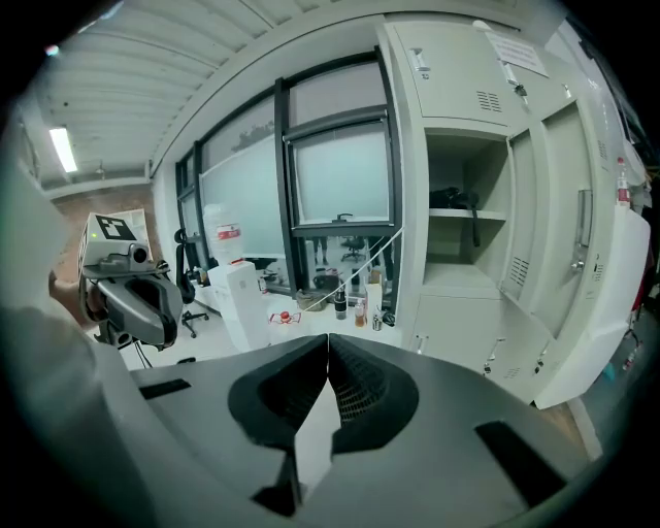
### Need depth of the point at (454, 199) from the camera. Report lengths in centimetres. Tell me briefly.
Maybe 37.8 cm.

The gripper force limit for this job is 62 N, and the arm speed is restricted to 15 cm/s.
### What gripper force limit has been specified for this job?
62 N

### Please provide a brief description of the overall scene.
The wide-angle view shows an indoor room with pale metal lockers on the right and dark-framed windows in the centre. Gripper jaws occupy the foreground, and another handheld device with a black-and-white marker appears on the left. Several small items, including bottles, stand on a white surface near the windows.

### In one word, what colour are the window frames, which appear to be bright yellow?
Black

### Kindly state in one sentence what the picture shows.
The picture shows a fisheye view past a gripper towards windows, a white surface holding small items, and a bank of pale lockers.

